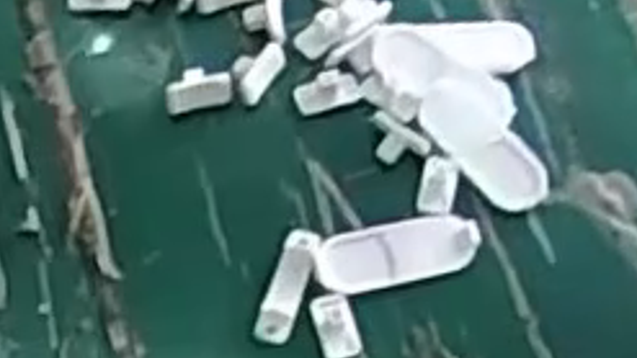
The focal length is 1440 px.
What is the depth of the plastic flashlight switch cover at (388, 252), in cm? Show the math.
Endpoints: (315, 271), (481, 237)
Physical span: about 5.1 cm
Span in pixels = sqrt((481 - 315)^2 + (271 - 237)^2) = 169 px
Distance = focal length * physical span / span in pixels = 1440 * 5.1 / 169 = 43.5 cm
